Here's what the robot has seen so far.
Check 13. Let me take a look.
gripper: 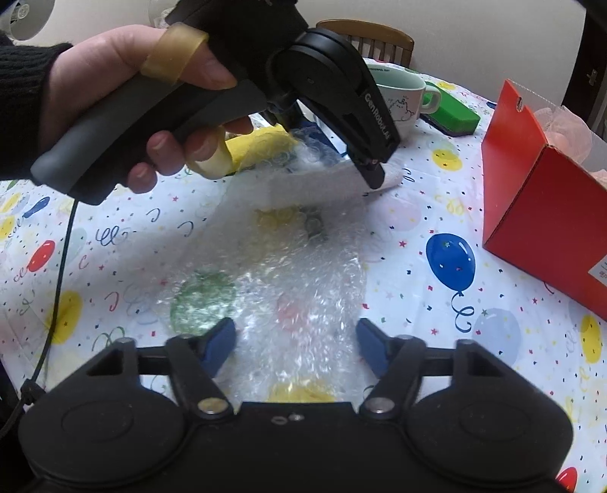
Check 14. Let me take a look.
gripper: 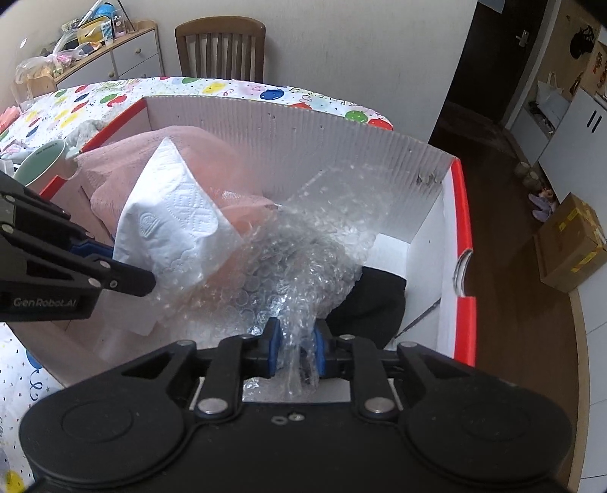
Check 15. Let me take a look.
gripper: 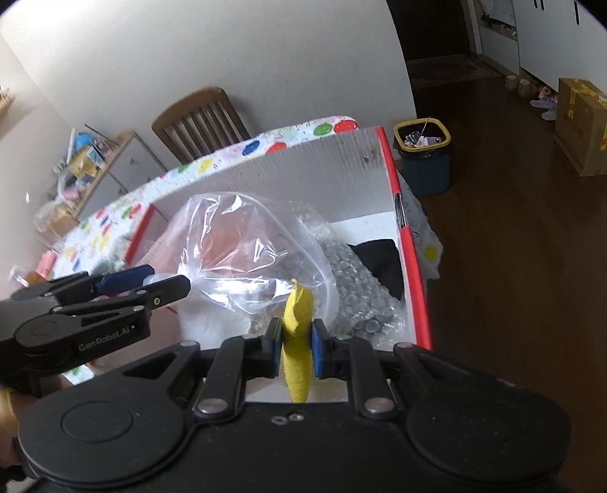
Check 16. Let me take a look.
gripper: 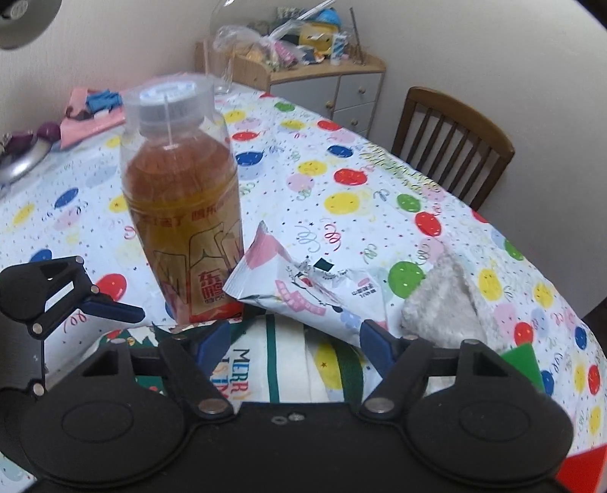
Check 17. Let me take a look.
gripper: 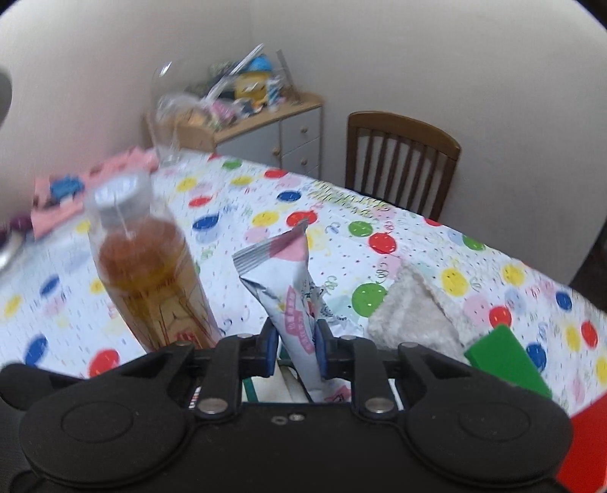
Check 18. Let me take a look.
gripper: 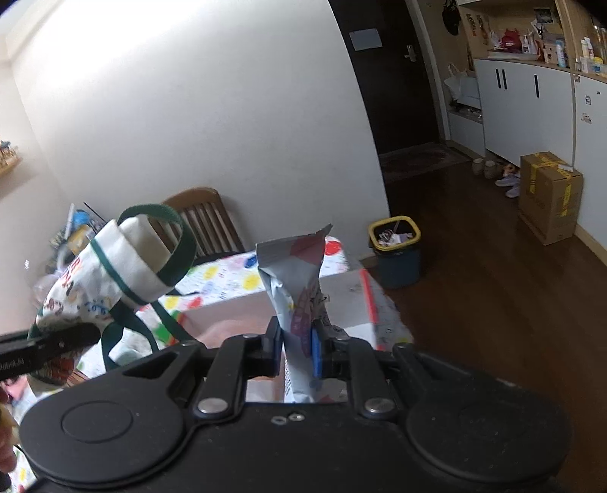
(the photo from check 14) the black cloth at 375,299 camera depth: 191mm.
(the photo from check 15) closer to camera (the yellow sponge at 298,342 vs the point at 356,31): The yellow sponge at 298,342.
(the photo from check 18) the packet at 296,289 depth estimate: 128mm.
